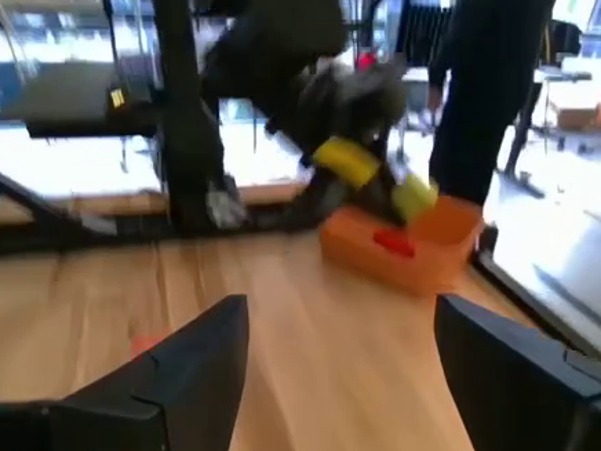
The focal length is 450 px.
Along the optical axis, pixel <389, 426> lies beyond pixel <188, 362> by 315 mm.
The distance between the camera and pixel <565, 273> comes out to 2237 mm.
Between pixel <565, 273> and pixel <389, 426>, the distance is 2242 mm.
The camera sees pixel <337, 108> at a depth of 337 mm.
